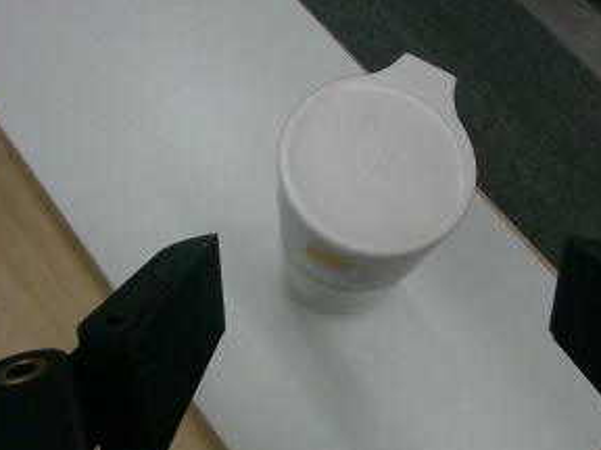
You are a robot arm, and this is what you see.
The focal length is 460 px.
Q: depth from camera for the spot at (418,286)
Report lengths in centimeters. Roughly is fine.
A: Estimated at 26 centimeters.
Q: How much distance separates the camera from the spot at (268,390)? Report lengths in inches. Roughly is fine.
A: About 9 inches.
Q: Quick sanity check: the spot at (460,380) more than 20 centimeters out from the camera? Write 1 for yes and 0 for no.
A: 1
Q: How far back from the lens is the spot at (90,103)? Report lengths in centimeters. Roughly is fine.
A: Roughly 29 centimeters.
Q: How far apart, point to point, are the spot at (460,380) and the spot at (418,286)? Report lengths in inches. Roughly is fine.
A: 2 inches or so.
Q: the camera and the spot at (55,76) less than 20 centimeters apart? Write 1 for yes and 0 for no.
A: 0
